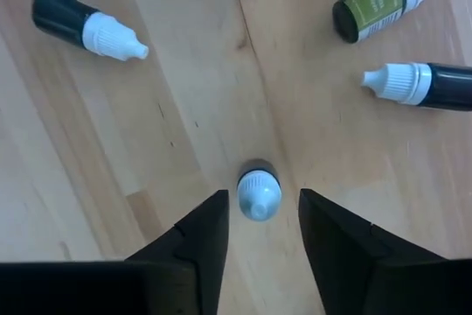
Say how the jaws should travel, in their own frame, to arrive at the dropper bottle.
Left: 0.2 inches; up: 0.3 inches; back: 0.1 inches
